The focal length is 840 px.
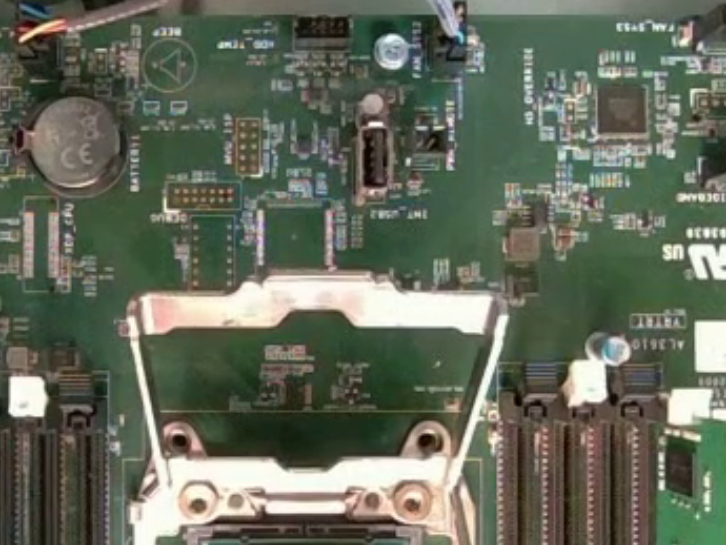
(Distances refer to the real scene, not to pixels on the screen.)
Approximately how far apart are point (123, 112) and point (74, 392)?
0.213ft

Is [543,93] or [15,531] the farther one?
[543,93]

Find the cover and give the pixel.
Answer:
(314, 304)

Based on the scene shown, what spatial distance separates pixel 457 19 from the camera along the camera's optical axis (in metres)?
0.171

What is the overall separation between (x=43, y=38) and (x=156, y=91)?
0.089ft

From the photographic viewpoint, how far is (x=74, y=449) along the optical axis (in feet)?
0.573

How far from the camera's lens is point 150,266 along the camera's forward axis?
0.183 meters

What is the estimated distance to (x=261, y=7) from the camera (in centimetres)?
20.4

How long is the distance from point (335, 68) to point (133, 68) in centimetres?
4.6

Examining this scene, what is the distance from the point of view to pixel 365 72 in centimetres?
19.3

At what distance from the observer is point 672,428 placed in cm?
17.9

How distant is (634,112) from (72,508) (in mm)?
154

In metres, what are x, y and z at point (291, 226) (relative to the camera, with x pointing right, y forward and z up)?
(-0.016, 0.187, 0.010)

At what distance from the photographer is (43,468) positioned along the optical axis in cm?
17.3

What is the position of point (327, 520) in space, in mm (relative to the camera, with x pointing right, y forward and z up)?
(-8, 178, -54)

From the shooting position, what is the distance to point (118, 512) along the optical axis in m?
0.176
